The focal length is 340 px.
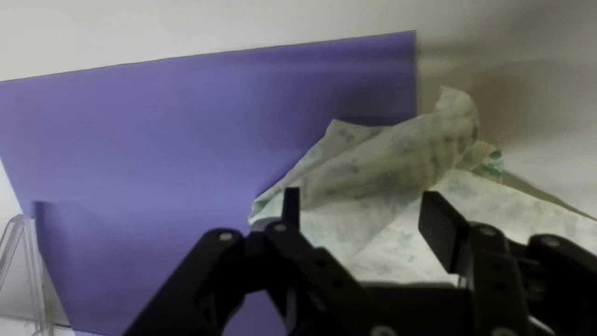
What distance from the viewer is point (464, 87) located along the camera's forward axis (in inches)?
7.75

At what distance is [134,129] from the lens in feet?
0.68

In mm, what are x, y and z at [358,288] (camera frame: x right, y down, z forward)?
(14, 30, 85)

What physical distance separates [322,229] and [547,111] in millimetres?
149

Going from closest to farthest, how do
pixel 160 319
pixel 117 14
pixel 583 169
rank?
1. pixel 160 319
2. pixel 117 14
3. pixel 583 169

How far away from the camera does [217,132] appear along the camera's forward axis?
0.679 feet

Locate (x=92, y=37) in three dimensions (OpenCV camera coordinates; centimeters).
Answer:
(-11.5, -7.3, 19.1)

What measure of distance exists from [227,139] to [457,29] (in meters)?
0.14

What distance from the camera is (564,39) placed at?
18.8cm

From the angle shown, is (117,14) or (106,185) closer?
(117,14)

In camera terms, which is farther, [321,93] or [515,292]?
[321,93]

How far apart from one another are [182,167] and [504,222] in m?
0.20

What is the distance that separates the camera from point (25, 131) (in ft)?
0.69

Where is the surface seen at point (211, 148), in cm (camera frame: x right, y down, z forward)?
(-5.5, -1.3, 21.0)

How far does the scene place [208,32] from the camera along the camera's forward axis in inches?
7.44

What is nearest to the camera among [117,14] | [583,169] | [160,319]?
[160,319]

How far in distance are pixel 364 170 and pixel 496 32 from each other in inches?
4.14

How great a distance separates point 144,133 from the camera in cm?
20.8

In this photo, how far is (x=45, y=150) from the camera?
21.2cm

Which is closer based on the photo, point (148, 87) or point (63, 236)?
point (148, 87)

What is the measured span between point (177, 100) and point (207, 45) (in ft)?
0.12

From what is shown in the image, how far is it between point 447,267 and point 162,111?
0.17 metres

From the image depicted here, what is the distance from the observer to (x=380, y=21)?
0.19m
